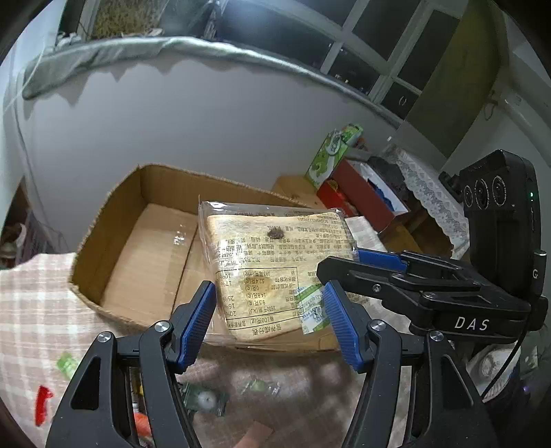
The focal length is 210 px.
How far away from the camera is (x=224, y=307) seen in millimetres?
103

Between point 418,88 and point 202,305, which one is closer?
point 202,305

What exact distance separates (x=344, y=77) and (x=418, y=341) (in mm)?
1887

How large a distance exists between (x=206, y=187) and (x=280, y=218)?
136mm

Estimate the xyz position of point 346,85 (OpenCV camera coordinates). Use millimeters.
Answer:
(616, -1187, 1378)

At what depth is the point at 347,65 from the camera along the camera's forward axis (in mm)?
1238

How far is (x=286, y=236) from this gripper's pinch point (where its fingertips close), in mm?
32

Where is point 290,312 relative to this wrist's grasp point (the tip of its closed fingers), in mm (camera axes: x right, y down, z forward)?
(11, 11, -20)

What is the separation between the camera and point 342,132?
736 millimetres

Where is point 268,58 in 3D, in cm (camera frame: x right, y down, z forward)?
(-0.8, -46.8, 44.3)

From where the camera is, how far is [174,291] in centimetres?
19.3

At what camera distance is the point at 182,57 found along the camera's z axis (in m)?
0.346

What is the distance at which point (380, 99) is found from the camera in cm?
158.0

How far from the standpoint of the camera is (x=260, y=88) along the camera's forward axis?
0.511m

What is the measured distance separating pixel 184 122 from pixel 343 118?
0.599 m

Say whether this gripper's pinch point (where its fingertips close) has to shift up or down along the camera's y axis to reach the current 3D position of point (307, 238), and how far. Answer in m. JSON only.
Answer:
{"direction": "up", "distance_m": 0.029}

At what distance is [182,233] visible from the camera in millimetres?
239

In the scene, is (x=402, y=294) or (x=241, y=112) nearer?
(x=402, y=294)

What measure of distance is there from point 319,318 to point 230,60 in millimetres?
579

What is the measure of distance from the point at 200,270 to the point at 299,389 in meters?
0.169

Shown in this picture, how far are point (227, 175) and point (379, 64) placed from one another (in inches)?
69.42

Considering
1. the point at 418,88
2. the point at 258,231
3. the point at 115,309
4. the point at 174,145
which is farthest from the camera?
the point at 418,88

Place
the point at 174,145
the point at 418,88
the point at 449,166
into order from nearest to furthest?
the point at 174,145
the point at 418,88
the point at 449,166

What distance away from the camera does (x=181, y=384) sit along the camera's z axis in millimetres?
138

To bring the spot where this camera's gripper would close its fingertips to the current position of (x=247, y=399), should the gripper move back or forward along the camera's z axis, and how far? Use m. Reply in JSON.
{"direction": "forward", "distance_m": 0.023}

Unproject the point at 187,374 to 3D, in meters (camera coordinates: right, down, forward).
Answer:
(-0.077, 0.133, 0.150)

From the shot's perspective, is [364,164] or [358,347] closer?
[358,347]
